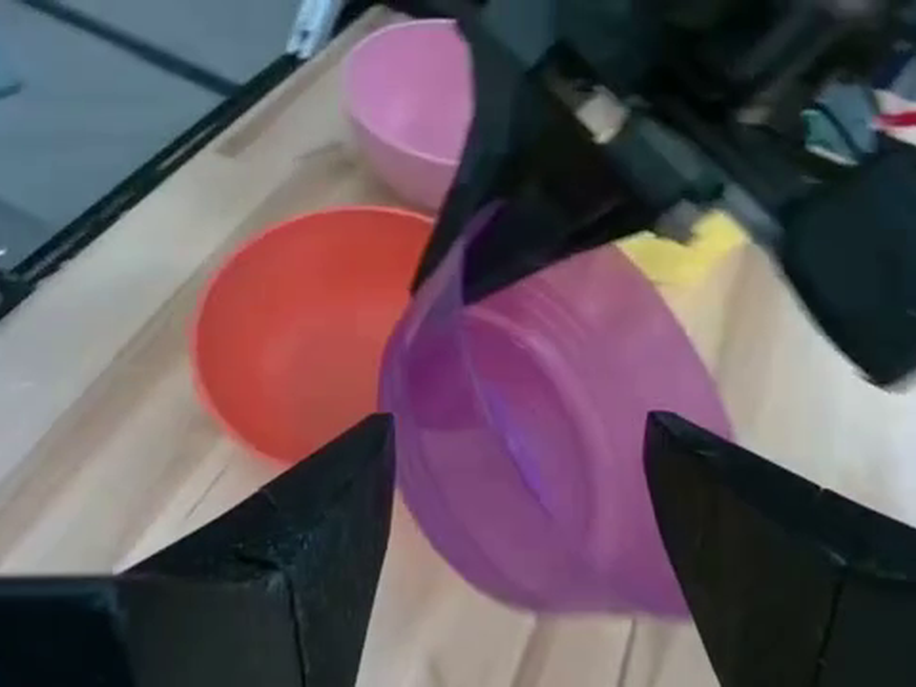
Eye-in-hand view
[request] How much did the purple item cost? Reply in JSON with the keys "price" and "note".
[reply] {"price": null, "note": "The price can't be told from the photo."}
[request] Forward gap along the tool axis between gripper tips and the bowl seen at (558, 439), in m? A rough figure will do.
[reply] About 0.08 m along the axis.
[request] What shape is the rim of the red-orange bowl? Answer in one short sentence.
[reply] Its rim is round.
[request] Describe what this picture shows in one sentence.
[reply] A black robotic gripper is at a purple plastic dish on a light wooden surface, with a red-orange bowl and a pink bowl nearby.
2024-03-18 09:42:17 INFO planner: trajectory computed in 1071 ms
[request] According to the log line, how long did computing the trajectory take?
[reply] 1071 ms
